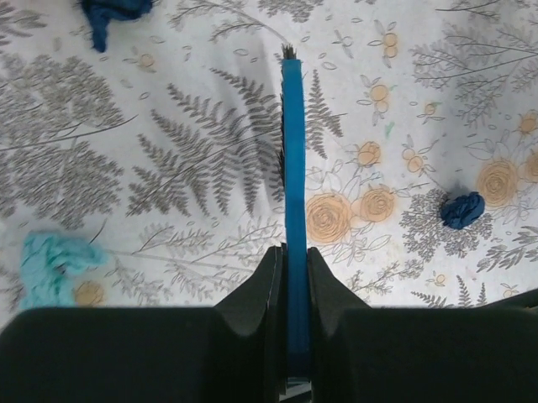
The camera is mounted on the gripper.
[request] Need the dark blue scrap seen at x=461, y=211's length. Report lengths in millimetres. Roughly is fine. Leave out the unit.
[reply] 34
[request] How wide is the dark blue scrap seen at x=461, y=211 where the fingers would close on it, in millimetres? Roughly is fine. Leave out the unit.
[reply] 22
[request] Please tell me the depth of the dark blue scrap seen at x=461, y=211 as seen from the camera. Report lengths in millimetres. Roughly is fine. Leave out the unit.
[reply] 278
